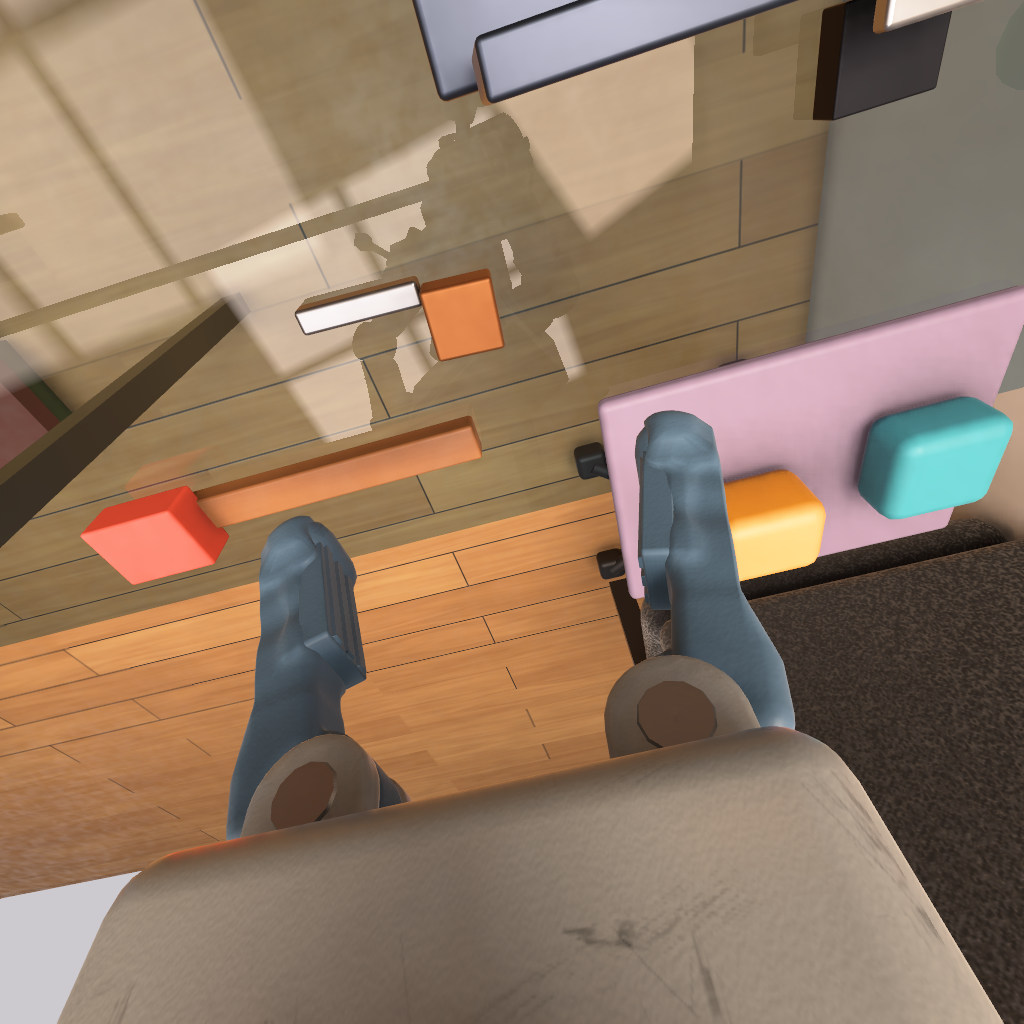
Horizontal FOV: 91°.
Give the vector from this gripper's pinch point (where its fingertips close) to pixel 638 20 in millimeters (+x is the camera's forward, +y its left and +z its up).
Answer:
(14, -41, 130)

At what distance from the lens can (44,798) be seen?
2.016 metres

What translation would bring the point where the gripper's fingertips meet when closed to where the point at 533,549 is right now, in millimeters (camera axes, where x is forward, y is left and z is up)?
(1259, -65, -106)

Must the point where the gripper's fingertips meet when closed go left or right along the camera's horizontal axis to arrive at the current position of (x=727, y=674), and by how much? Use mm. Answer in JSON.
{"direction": "right", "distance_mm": 35}

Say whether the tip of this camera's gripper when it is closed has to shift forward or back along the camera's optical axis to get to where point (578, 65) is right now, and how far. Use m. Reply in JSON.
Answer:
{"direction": "forward", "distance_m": 0.019}

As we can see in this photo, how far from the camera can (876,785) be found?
0.482 m

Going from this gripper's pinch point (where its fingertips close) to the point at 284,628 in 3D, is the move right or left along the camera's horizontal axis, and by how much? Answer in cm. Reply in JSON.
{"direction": "left", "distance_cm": 3.7}

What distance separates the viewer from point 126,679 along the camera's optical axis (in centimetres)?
159.2

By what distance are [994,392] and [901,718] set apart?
382mm

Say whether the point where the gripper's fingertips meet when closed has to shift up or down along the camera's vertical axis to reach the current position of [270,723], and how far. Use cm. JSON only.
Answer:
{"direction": "down", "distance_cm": 3.7}

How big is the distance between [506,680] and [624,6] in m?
1.776

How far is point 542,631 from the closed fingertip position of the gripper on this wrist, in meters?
1.534

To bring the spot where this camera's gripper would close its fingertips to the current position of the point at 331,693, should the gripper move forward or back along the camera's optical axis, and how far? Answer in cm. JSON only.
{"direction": "back", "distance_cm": 3.0}

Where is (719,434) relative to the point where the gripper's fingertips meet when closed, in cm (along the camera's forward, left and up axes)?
(17.3, -12.8, 4.3)

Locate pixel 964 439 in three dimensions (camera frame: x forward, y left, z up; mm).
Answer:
(266, -238, 38)

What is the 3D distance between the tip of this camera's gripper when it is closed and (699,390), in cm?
19.9

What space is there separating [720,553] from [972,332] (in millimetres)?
300

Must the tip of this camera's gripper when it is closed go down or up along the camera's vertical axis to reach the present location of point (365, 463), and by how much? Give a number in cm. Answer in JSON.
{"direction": "up", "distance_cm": 2.5}

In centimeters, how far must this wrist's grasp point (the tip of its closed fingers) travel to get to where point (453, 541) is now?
123.0

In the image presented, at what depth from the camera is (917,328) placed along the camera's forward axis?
0.867 feet
